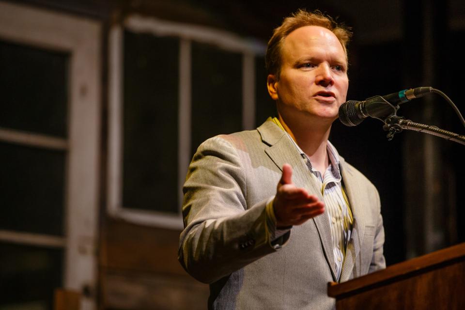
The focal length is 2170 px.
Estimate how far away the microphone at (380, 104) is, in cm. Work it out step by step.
Opposite edges: (338, 109), (432, 91)
Actual size across the line of sight ≈ 19.9 cm
Apparent size = sqrt((432 - 338)^2 + (109 - 91)^2) = 96 px
Depth = focal length * actual size / apparent size = 2170 * 19.9 / 96 = 449.8 cm
